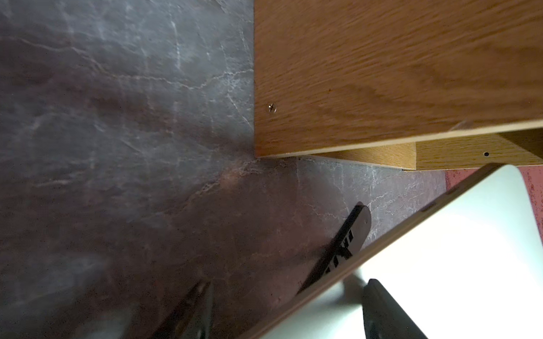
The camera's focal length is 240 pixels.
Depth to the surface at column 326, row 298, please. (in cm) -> The surface at column 326, row 298 sits about 9.0 cm away.
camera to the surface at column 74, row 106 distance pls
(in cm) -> Approximately 9.4 cm.
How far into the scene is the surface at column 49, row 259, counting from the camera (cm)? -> It's roughly 8.9 cm from the lens.
